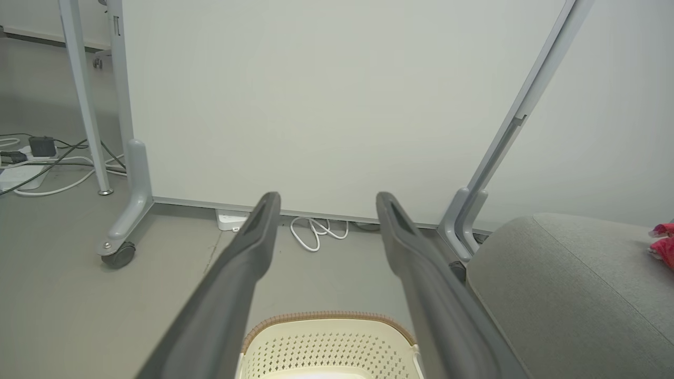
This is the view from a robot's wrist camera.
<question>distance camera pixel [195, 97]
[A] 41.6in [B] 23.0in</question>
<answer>[B] 23.0in</answer>
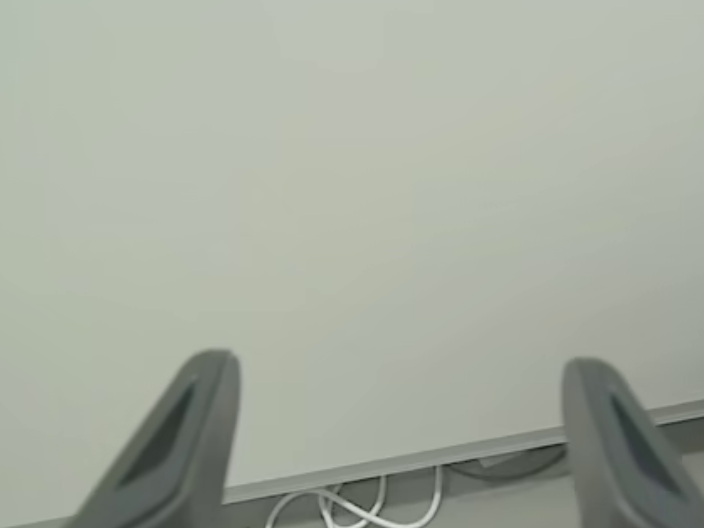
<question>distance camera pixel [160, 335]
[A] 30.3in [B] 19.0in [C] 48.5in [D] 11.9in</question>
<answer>[A] 30.3in</answer>
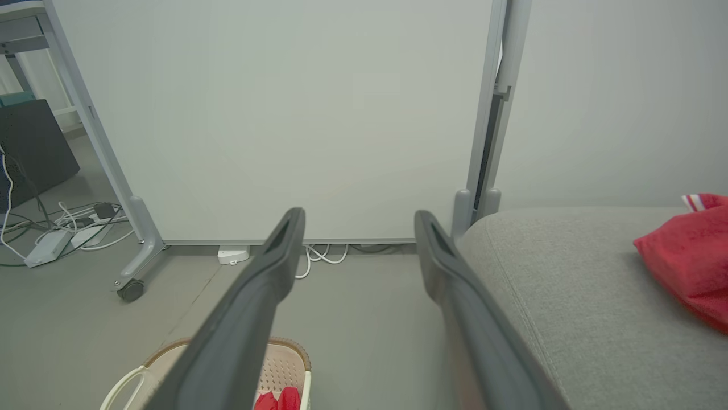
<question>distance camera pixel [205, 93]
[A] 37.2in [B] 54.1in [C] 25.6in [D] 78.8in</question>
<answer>[C] 25.6in</answer>
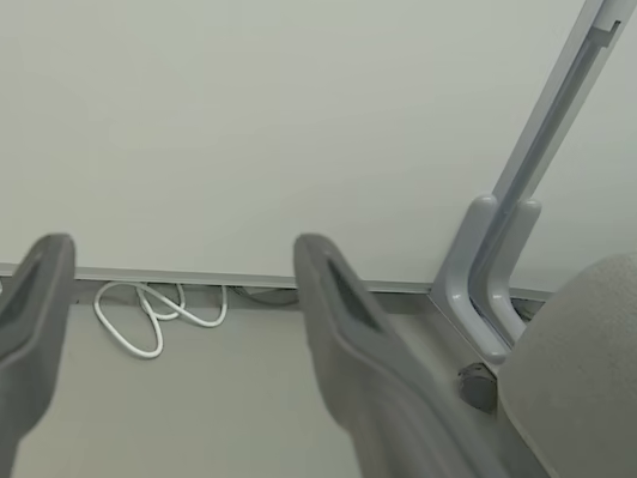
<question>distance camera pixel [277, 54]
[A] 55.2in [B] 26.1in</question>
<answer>[B] 26.1in</answer>
